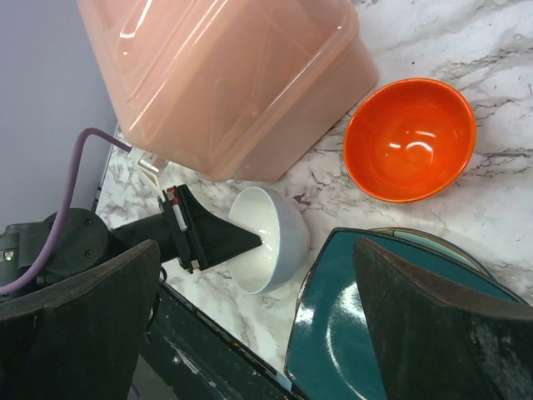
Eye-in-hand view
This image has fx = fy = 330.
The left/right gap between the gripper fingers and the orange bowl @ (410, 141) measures 14.3 centimetres right.
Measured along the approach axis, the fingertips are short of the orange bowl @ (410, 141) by 16.4 centimetres.
